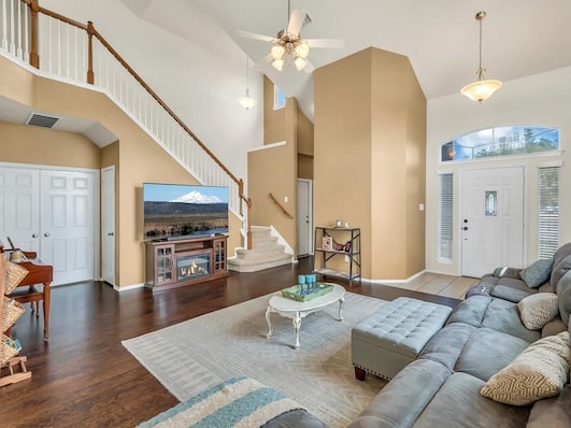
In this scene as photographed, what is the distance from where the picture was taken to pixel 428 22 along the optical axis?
4312 millimetres

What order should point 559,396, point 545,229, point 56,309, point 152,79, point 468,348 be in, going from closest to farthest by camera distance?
point 559,396 < point 468,348 < point 56,309 < point 545,229 < point 152,79

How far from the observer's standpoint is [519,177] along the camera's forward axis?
15.9 ft

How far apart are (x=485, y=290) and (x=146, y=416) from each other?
127 inches

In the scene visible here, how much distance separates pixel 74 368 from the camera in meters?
2.54

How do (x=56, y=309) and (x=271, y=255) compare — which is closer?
(x=56, y=309)

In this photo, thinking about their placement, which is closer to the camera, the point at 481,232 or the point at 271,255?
the point at 481,232

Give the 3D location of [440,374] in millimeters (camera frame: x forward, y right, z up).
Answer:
(1527, 813, -842)

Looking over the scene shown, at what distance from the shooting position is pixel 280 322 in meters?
3.40

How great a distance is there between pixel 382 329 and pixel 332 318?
4.25ft

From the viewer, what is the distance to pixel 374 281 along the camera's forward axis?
16.6 feet

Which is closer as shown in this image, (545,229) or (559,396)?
(559,396)

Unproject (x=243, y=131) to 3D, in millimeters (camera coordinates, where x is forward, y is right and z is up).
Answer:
(8061, -1132, 2240)

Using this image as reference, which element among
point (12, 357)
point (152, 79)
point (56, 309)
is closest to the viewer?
point (12, 357)

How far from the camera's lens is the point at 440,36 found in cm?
447

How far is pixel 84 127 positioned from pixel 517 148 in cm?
716

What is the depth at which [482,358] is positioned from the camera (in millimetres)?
1670

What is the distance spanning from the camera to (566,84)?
4.43m

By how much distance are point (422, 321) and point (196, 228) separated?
416 cm

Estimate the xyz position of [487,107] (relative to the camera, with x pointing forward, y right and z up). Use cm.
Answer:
(507, 353, 187)

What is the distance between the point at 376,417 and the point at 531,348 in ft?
3.12

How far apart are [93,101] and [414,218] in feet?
18.4

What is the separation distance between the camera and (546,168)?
4.64 meters
